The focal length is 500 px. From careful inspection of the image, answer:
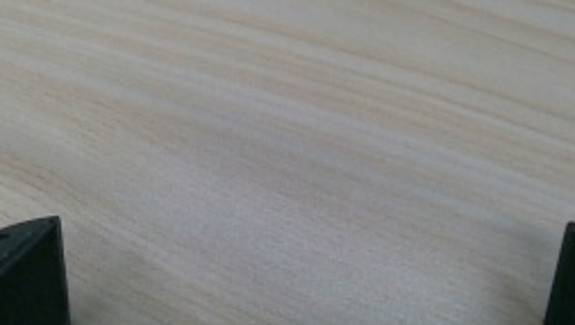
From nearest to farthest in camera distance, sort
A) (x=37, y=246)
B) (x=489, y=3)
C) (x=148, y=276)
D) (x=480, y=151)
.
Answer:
(x=37, y=246) < (x=148, y=276) < (x=480, y=151) < (x=489, y=3)

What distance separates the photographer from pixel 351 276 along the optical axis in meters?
0.104

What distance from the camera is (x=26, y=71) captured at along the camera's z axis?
125 mm

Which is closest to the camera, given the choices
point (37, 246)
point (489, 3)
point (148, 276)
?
point (37, 246)

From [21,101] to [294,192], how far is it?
0.236 ft

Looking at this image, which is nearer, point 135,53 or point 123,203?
point 123,203

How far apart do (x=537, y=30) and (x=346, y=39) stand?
0.175 feet

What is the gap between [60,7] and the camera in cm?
13.6

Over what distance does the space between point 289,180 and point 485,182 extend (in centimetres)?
4.6

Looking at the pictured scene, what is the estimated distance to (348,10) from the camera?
142 mm

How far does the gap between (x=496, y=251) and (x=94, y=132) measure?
3.78 inches

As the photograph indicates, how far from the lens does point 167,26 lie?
13.6 cm

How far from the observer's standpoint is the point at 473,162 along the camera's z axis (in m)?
0.120

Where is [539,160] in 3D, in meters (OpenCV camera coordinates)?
(0.060, 0.000, 0.122)

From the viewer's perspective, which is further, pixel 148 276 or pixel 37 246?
pixel 148 276

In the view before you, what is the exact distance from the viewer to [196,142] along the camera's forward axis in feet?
0.386

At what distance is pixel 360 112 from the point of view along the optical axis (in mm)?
125

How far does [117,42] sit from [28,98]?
0.090 feet

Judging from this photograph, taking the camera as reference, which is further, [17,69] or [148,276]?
[17,69]

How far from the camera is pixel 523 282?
10.6 centimetres

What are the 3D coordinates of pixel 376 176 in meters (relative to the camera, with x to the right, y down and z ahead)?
(0.020, 0.003, 0.116)

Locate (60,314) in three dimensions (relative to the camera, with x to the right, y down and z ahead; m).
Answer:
(-0.040, 0.027, 0.082)
